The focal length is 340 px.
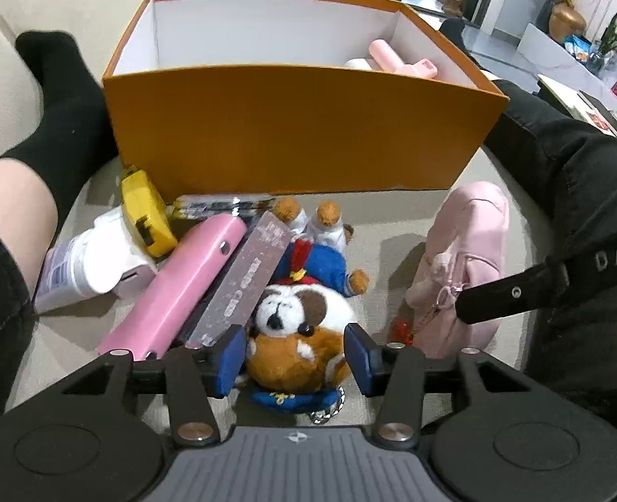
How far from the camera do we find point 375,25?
0.333 metres

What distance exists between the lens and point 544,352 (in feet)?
0.714

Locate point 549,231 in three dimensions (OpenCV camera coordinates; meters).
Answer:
(0.277, -0.023, 0.319)

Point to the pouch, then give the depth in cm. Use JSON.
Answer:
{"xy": [464, 265], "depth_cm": 16.7}

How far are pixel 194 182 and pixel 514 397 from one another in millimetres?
218

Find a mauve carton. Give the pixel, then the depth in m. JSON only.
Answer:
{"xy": [245, 275], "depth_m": 0.163}

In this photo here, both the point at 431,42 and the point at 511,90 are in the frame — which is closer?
the point at 431,42

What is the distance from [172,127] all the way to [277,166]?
7.8 centimetres

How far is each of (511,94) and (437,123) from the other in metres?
0.254

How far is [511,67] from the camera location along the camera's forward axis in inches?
69.65

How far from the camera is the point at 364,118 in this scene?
207 mm

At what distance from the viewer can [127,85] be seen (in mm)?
148

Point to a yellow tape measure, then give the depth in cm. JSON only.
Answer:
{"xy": [144, 215], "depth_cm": 18.5}

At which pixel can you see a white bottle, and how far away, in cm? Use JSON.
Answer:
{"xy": [89, 265], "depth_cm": 16.5}

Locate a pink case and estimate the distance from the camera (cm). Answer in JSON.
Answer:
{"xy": [176, 293], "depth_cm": 14.5}

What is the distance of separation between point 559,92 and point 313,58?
72.0 centimetres

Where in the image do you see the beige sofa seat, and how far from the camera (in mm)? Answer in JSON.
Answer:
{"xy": [387, 220], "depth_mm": 268}

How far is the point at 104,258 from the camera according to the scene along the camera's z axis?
174 millimetres

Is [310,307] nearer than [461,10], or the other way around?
[310,307]

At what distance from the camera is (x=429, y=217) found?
27.7 cm

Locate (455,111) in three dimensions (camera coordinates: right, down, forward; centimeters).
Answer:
(10.6, -9.9, 21.5)

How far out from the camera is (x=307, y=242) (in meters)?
0.180

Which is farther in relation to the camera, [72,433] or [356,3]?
[356,3]
